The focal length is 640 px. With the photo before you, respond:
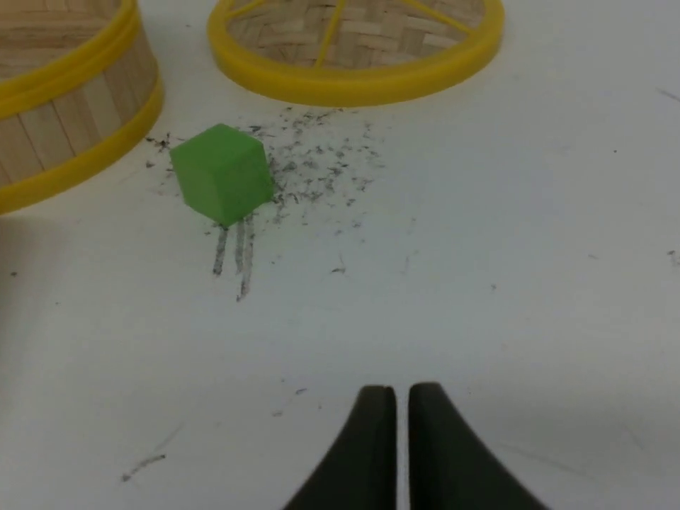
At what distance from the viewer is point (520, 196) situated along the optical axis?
13.50 inches

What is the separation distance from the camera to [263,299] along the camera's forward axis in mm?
299

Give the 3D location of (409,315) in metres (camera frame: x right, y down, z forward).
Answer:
(0.031, 0.027, 0.286)

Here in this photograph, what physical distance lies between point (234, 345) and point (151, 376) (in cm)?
3.6

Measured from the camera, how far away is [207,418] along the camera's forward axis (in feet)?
0.833

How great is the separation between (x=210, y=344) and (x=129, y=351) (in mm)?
34

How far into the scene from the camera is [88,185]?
37.7 centimetres

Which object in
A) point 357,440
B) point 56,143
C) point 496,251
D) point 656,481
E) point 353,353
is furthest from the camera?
point 56,143

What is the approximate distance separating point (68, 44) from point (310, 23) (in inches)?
6.54

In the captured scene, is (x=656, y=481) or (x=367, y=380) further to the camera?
(x=367, y=380)

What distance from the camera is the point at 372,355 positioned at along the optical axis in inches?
10.65

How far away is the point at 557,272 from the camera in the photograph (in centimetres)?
29.8

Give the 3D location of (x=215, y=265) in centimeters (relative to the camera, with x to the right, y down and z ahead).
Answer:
(-6.1, 0.5, 31.9)

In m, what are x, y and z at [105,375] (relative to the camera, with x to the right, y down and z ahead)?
(-0.098, 0.051, 0.274)

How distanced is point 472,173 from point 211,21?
24.7cm

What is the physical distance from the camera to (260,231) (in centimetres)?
33.6

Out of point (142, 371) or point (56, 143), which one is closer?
point (142, 371)

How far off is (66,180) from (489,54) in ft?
0.947

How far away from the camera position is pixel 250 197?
1.128ft

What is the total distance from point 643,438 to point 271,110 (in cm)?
29.8

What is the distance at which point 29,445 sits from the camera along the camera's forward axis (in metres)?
0.252

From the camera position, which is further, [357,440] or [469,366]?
[469,366]

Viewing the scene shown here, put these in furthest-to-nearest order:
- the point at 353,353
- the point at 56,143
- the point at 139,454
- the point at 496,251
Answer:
the point at 56,143 → the point at 496,251 → the point at 353,353 → the point at 139,454
